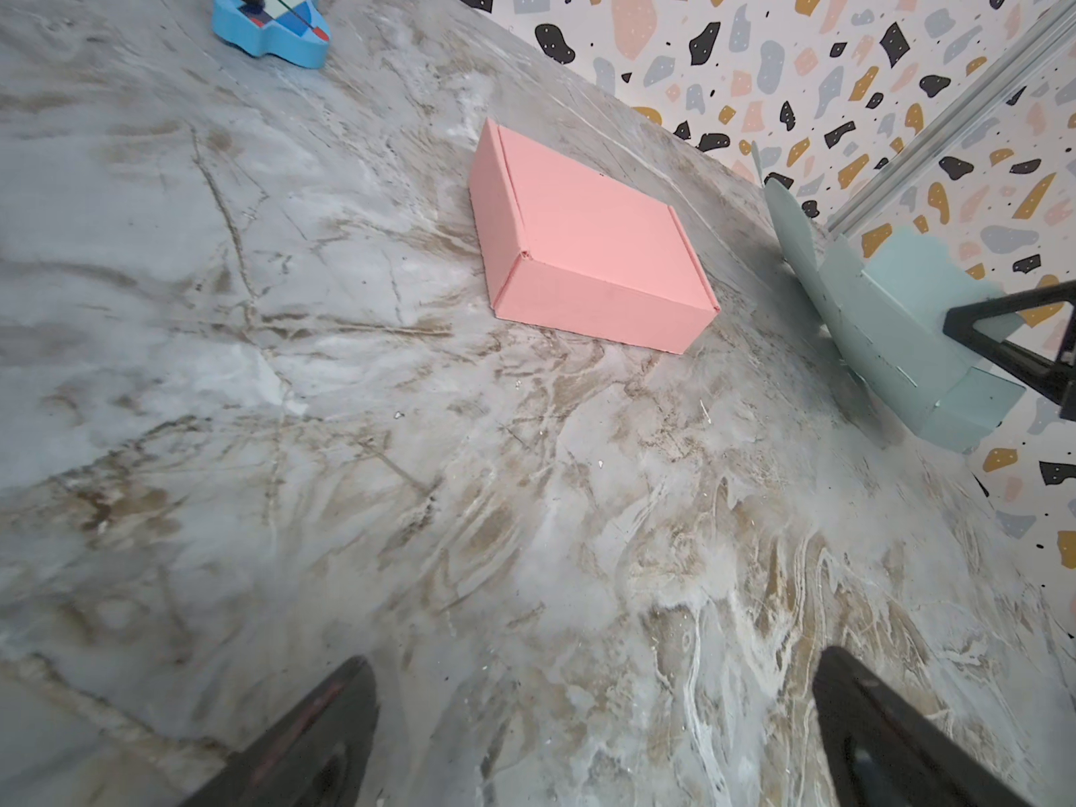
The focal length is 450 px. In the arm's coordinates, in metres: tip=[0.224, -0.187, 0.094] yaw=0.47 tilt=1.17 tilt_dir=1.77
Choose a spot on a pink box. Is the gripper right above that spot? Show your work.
Pink box: pixel (586, 250)
Where the gripper would land: (451, 724)
Offset right in the picture ≈ 0.026 m
Offset up in the picture ≈ 0.210 m
Picture right, in the arm's axes = (cos(yaw), sin(yaw)) = (cos(0.47), sin(0.47)) = (0.892, 0.453)
Picture up, in the arm's axes = (-sin(yaw), cos(yaw)) = (-0.453, 0.892)
Move = offset right · picture right + offset up · picture up = 0.026 · (0.892, 0.453) + 0.210 · (-0.453, 0.892) = (-0.072, 0.199) m
New position = tip + move = (0.224, -0.187) + (-0.072, 0.199) = (0.152, 0.012) m
Length of the move = √((-0.072)² + 0.199²) = 0.212 m
Lined up (within 0.02 m)? 0.212 ≥ 0.02, so no
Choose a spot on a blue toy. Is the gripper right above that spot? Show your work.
Blue toy: pixel (267, 26)
Where the gripper would land: (451, 724)
Offset right in the picture ≈ -0.153 m
Offset up in the picture ≈ 0.283 m
Picture right, in the arm's axes = (cos(yaw), sin(yaw)) = (cos(0.47), sin(0.47)) = (0.892, 0.453)
Picture up, in the arm's axes = (-sin(yaw), cos(yaw)) = (-0.453, 0.892)
Move = offset right · picture right + offset up · picture up = -0.153 · (0.892, 0.453) + 0.283 · (-0.453, 0.892) = (-0.265, 0.183) m
New position = tip + move = (0.224, -0.187) + (-0.265, 0.183) = (-0.041, -0.004) m
Length of the move = √((-0.265)² + 0.183²) = 0.322 m
Lined up (within 0.02 m)? 0.322 ≥ 0.02, so no
